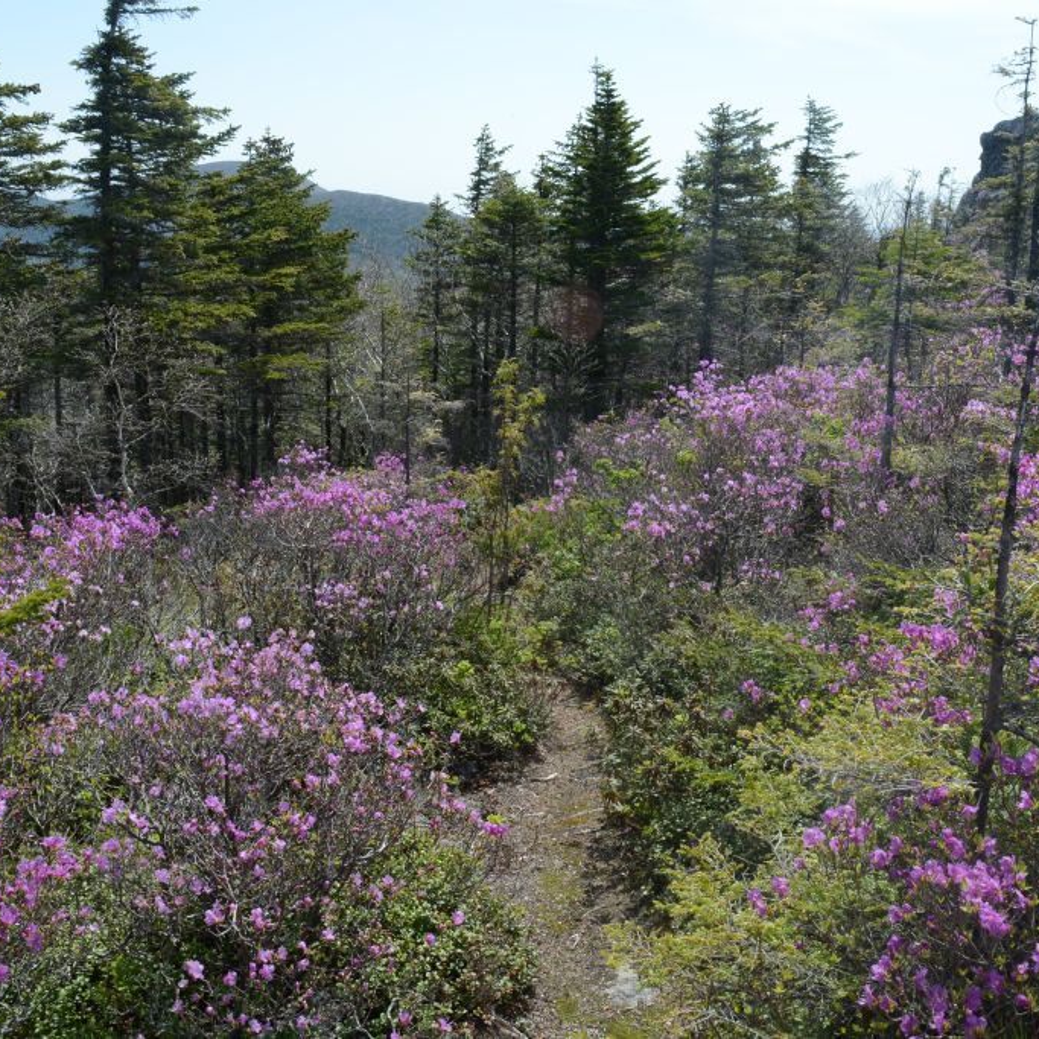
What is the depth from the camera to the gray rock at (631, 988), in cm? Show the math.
Opposite edges: (605, 992), (657, 992)
Actual size across the view ≈ 33.7 cm
Size in pixels = 657 − 605 = 52 px
Focal length ≈ 830 px
Depth = focal length × actual size ÷ size in pixels = 830 × 33.7 ÷ 52 = 537.9 cm
